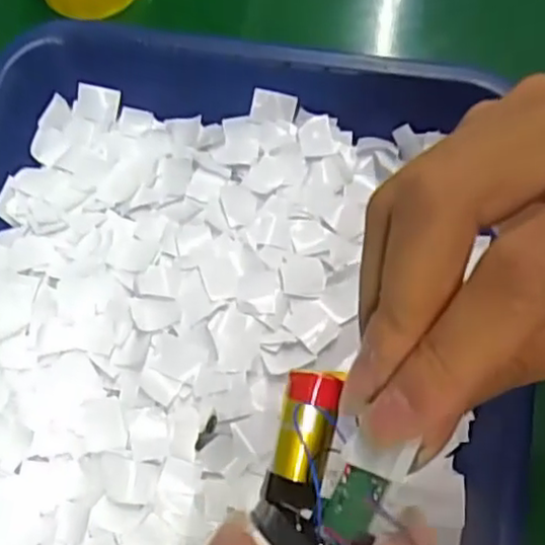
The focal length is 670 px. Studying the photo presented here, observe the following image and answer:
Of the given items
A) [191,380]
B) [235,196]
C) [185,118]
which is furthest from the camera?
[185,118]

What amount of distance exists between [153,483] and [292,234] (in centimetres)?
11.7

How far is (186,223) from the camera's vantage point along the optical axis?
28.2 centimetres

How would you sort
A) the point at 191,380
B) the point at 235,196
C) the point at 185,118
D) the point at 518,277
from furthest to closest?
the point at 185,118 → the point at 235,196 → the point at 191,380 → the point at 518,277

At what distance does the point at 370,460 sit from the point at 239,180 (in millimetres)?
181

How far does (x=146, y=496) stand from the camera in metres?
0.25

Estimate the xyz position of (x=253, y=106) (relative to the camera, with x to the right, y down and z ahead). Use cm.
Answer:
(-0.9, -7.8, 31.9)

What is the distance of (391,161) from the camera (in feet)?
1.01

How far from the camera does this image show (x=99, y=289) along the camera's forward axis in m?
0.27

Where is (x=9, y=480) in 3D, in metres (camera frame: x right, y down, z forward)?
(-0.104, 0.082, 0.253)

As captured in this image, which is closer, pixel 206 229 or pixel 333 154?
pixel 206 229

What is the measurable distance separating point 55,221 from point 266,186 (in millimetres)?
96

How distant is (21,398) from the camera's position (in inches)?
10.04

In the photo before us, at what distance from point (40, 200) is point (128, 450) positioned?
12.4 cm

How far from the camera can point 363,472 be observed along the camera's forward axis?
0.493ft

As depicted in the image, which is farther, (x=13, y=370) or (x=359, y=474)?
(x=13, y=370)

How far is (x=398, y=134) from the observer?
12.27 inches

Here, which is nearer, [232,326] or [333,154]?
[232,326]

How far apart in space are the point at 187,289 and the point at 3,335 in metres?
0.08

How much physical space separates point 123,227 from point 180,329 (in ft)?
0.19

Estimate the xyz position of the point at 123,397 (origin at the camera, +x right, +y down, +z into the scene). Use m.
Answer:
(-0.059, 0.049, 0.256)

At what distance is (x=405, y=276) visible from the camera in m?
0.14

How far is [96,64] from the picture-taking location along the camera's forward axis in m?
0.32
